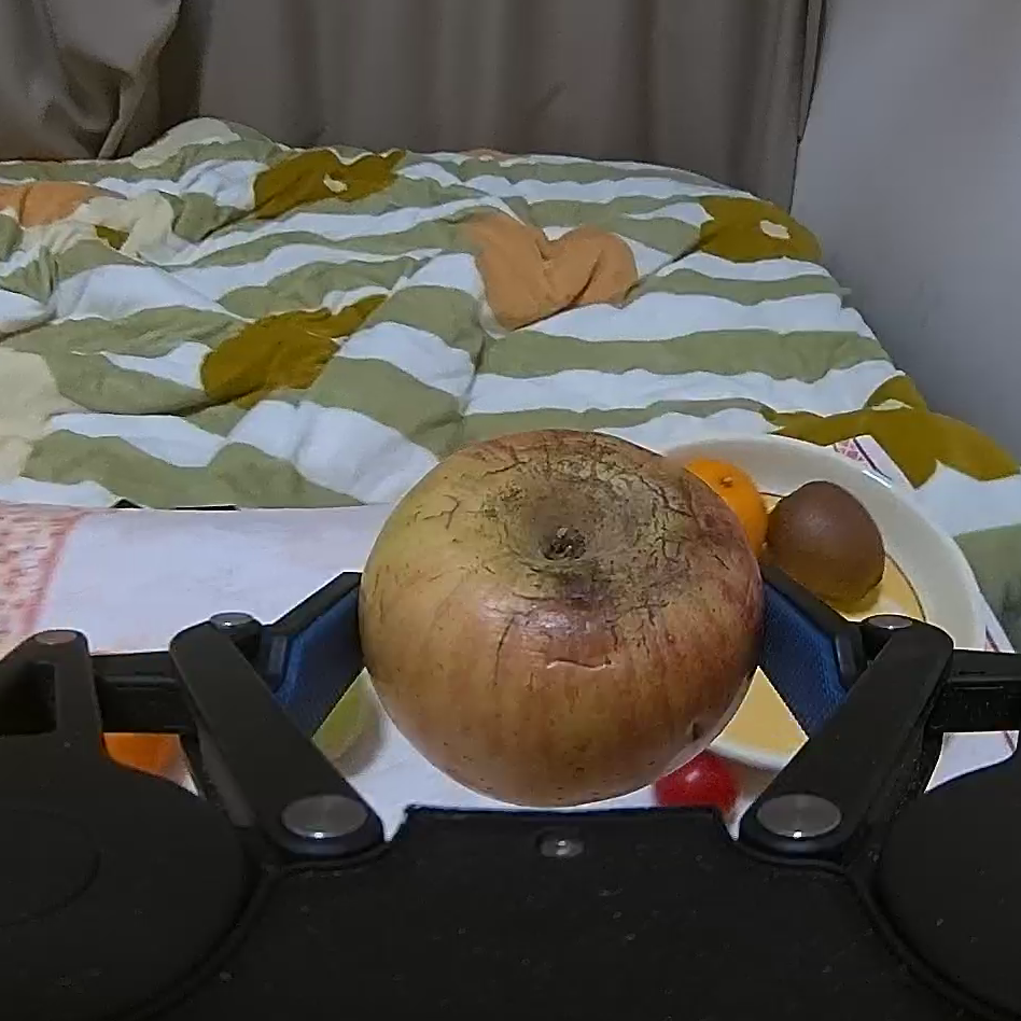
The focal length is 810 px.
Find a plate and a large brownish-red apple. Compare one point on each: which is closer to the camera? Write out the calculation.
Plate: at (926, 558), depth ≈ 38.1 cm
Large brownish-red apple: at (561, 597), depth ≈ 11.6 cm
Depths: 11.6 < 38.1
Closer to the camera: large brownish-red apple
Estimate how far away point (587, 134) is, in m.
1.459
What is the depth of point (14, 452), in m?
0.648
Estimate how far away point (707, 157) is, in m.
1.519
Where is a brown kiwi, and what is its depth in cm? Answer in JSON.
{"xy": [824, 539], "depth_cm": 36.4}
